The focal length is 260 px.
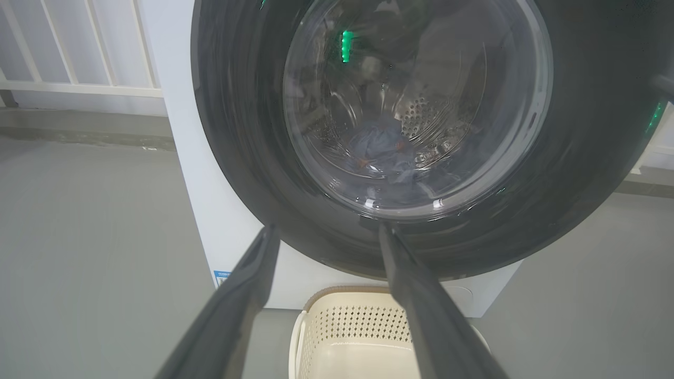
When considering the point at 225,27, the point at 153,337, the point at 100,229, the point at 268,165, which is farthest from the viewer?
the point at 100,229

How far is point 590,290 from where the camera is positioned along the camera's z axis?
0.64 m

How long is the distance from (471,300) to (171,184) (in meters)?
0.98

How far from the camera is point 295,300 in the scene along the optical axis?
51.2 centimetres

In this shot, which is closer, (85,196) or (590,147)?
(590,147)

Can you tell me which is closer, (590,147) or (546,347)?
(590,147)

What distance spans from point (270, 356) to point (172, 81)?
478 mm

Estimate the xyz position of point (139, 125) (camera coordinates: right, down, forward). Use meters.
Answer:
(-0.860, -0.262, 1.110)

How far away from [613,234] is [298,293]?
1100mm

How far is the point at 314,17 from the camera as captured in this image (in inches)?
10.80

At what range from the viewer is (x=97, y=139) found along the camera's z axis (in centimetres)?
106.9

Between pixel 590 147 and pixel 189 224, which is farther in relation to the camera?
pixel 189 224

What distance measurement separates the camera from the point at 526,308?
0.58 metres

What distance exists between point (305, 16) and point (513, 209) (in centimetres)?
35.0

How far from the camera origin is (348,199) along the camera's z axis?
0.38 metres

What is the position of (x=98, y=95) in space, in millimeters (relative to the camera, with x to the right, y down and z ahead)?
(-1033, -390, 1081)

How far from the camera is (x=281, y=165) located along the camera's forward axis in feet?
1.13

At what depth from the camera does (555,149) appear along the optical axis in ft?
0.96

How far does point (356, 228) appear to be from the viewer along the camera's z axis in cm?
37.7

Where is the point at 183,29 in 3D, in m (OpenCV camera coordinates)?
(-0.169, -0.173, 0.280)

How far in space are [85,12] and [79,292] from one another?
3.172 feet

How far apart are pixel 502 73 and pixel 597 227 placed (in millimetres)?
981

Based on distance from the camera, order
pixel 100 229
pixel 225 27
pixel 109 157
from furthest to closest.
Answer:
pixel 109 157 > pixel 100 229 > pixel 225 27
